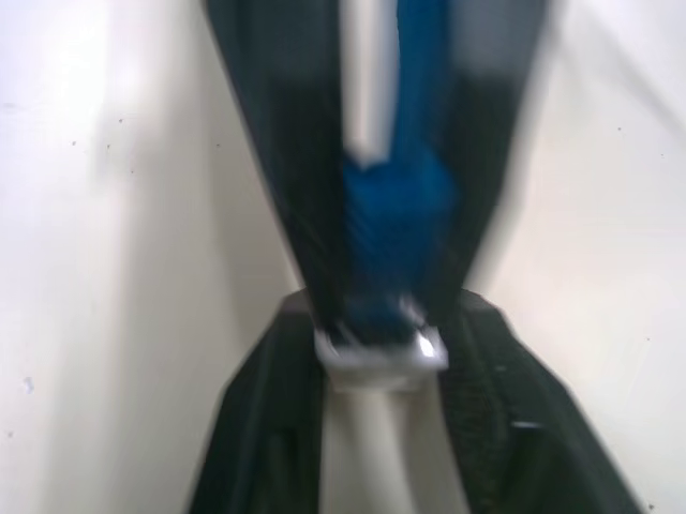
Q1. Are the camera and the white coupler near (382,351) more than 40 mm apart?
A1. Yes

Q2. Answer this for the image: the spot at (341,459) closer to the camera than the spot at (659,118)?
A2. Yes

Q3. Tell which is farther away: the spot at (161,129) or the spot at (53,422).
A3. spot at (161,129)

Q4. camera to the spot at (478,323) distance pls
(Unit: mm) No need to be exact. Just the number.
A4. 73

